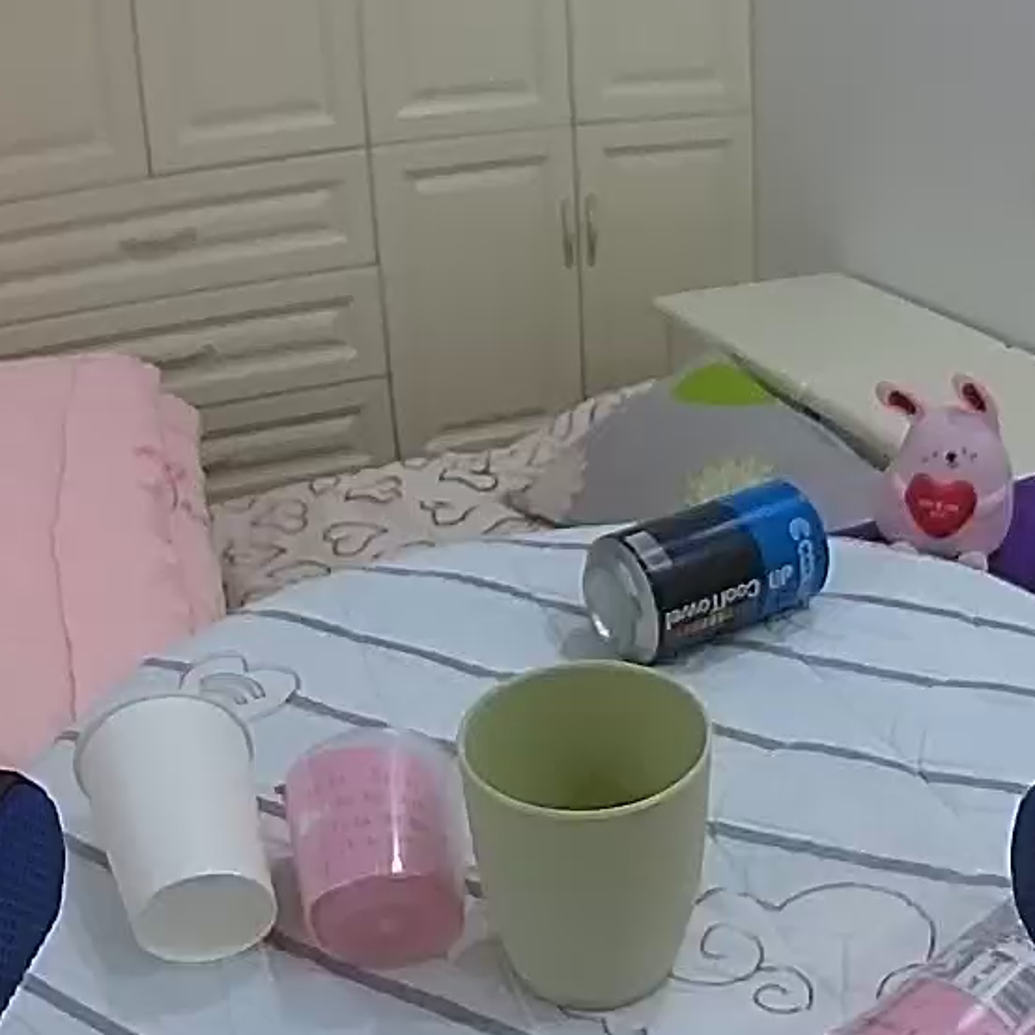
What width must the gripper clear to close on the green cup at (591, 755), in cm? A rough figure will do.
~7cm

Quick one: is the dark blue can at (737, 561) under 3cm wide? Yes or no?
No

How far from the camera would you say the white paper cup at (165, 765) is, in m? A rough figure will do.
~0.39m

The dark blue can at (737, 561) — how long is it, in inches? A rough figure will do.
~5in

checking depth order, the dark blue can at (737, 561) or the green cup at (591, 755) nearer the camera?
The green cup

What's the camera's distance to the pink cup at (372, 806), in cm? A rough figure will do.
~38cm

